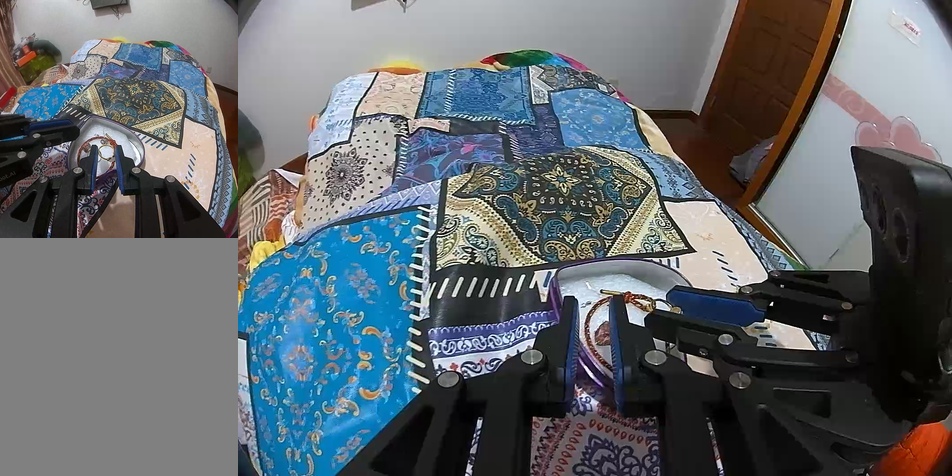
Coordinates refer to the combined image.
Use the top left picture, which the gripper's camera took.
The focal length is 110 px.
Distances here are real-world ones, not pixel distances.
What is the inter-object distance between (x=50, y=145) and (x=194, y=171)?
205 mm

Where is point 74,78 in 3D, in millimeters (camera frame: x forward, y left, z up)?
(492, 210, 198)

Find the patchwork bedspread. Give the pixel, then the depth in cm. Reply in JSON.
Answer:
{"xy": [137, 97], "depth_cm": 22.6}

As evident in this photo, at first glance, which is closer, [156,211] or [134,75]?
[156,211]

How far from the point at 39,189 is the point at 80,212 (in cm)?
8.5

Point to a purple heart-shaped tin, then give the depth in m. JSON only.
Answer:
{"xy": [142, 146], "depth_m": 0.141}

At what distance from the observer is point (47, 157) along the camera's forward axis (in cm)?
17.1

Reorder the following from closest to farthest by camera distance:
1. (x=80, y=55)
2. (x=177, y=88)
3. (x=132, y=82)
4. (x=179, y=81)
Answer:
(x=132, y=82), (x=177, y=88), (x=179, y=81), (x=80, y=55)

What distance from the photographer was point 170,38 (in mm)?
951

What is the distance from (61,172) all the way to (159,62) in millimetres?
614

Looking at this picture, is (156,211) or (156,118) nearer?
(156,211)

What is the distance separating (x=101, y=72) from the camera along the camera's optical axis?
1.626 feet

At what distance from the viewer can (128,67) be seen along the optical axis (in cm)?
47.9

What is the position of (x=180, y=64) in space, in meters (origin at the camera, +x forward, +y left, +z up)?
(0.464, -0.324, 0.274)

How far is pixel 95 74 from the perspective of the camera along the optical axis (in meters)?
0.495

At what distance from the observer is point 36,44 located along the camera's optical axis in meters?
0.958

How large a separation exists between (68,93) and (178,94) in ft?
0.895

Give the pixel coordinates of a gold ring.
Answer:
(106, 153)

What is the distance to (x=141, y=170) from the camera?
8.0 cm

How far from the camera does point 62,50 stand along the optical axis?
4.217 feet

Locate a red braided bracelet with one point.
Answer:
[81, 149]
